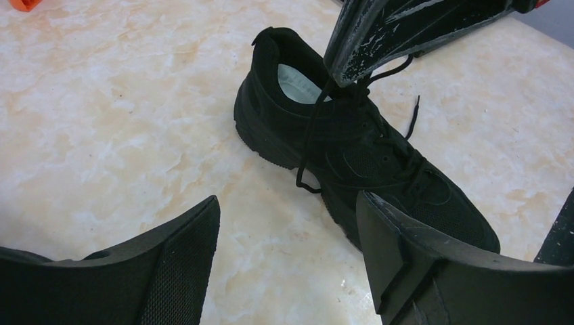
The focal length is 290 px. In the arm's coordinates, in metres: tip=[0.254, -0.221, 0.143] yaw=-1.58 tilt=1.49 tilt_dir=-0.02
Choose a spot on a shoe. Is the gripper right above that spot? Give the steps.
Shoe: pixel (334, 138)
Going straight down, the gripper lands at: (278, 270)
Offset right in the image ≈ 0.037 m
Offset up in the image ≈ 0.078 m
Image right, in the arm's axes = (cos(yaw), sin(yaw)) = (cos(-1.58), sin(-1.58)) = (-0.009, -1.000)
Image up, in the arm's axes = (-sin(yaw), cos(yaw)) = (1.000, -0.009)
Move = offset right * image right + offset up * image up = 0.037 * (-0.009, -1.000) + 0.078 * (1.000, -0.009) = (0.078, -0.038) m
New position = tip + move = (0.254, -0.221) + (0.078, -0.038) = (0.332, -0.259) m
Length of the move = sqrt(0.078^2 + (-0.038)^2) = 0.087 m
Lined up (within 0.02 m)? 0.087 >= 0.02, so no
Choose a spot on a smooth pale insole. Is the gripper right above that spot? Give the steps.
Smooth pale insole: pixel (302, 91)
Going straight down, the gripper lands at: (278, 270)
Offset right in the image ≈ 0.015 m
Offset up in the image ≈ 0.146 m
Image right, in the arm's axes = (cos(yaw), sin(yaw)) = (cos(-1.58), sin(-1.58)) = (-0.009, -1.000)
Image up, in the arm's axes = (-sin(yaw), cos(yaw)) = (1.000, -0.009)
Move = offset right * image right + offset up * image up = 0.015 * (-0.009, -1.000) + 0.146 * (1.000, -0.009) = (0.146, -0.016) m
New position = tip + move = (0.254, -0.221) + (0.146, -0.016) = (0.400, -0.237) m
Length of the move = sqrt(0.146^2 + (-0.016)^2) = 0.147 m
Lined up (within 0.02 m)? 0.147 >= 0.02, so no
